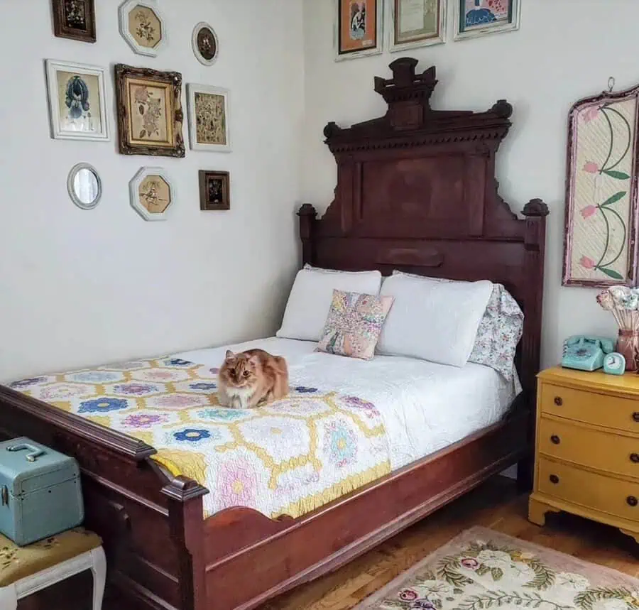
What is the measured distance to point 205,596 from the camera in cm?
176

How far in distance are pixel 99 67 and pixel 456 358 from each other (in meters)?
2.01

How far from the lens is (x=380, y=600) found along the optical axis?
7.27ft

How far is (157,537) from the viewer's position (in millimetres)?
1824

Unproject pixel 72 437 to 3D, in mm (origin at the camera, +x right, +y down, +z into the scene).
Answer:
(-795, 424, 2121)

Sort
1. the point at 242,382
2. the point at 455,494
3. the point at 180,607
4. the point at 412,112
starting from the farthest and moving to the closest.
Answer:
1. the point at 412,112
2. the point at 455,494
3. the point at 242,382
4. the point at 180,607

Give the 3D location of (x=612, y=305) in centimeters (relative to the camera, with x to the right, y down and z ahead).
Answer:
(118, 0, 266)

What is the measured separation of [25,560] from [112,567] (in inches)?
10.4

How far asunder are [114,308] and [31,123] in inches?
34.1

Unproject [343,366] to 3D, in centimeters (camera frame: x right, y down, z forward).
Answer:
(11, 26, 283)

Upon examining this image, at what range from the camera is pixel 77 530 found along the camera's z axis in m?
2.03

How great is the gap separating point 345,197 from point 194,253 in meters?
0.87

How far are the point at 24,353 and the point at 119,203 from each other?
787 mm

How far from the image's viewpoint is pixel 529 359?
3004 mm

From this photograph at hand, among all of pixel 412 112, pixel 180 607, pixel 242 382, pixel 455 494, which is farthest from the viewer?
pixel 412 112

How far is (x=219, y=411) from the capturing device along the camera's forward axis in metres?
2.21

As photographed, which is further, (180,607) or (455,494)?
(455,494)

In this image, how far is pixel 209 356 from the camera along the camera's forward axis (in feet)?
10.3

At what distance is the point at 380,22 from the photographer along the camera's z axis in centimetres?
342

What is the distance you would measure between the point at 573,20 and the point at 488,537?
2.19 metres

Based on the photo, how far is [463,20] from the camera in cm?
312

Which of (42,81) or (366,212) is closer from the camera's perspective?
(42,81)

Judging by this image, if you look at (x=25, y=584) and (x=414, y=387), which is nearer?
(x=25, y=584)
